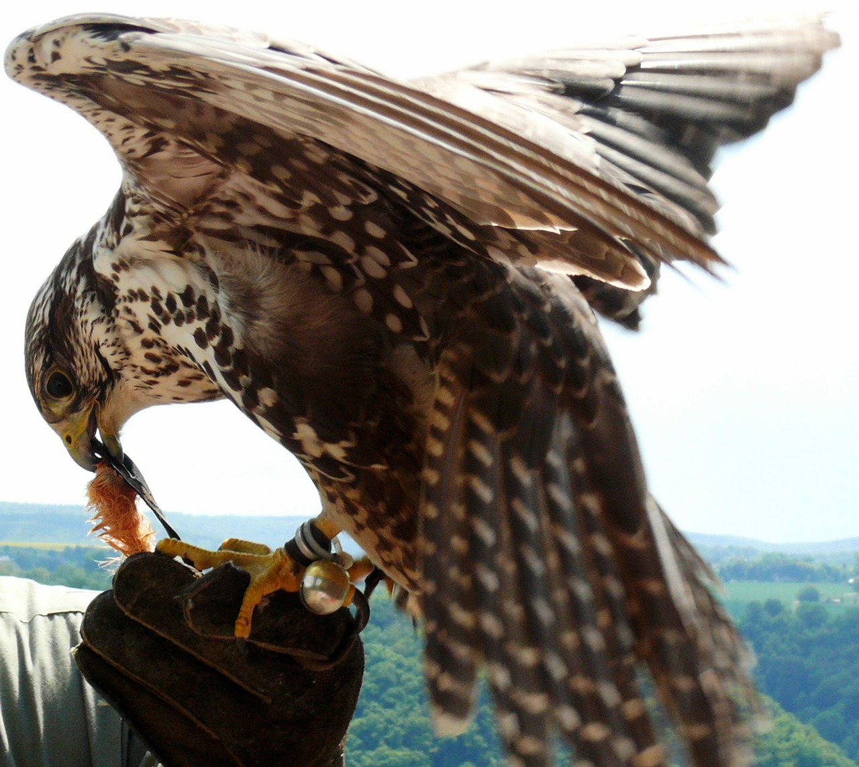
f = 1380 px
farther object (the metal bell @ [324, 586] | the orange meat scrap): orange meat scrap
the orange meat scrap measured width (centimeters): 2.3
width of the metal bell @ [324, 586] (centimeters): 1.9
